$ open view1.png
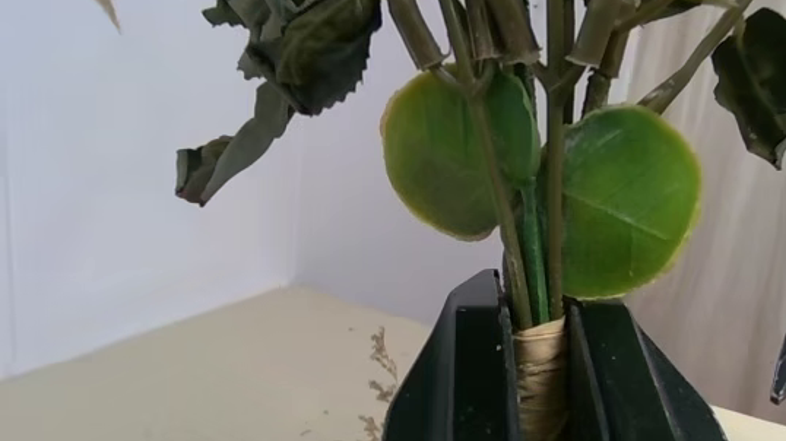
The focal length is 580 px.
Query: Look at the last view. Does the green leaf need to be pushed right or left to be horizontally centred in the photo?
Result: left
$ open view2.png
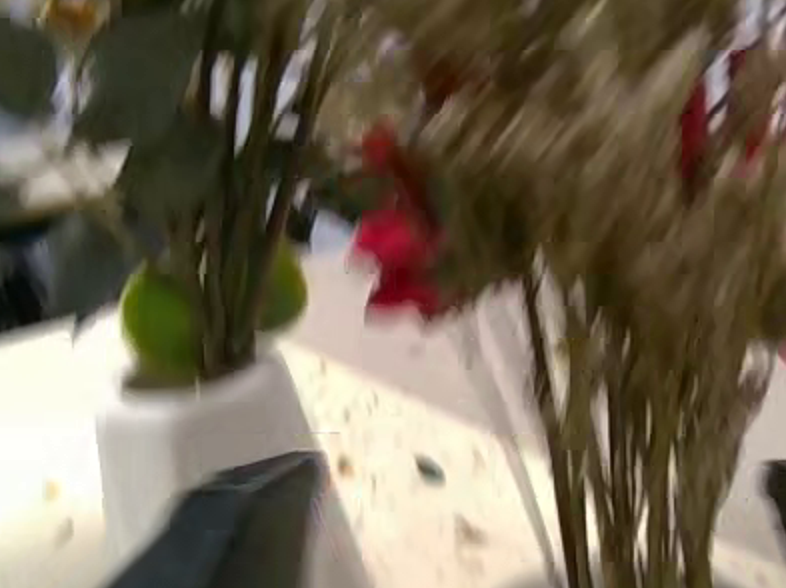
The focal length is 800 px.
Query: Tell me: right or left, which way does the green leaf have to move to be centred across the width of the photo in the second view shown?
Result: right
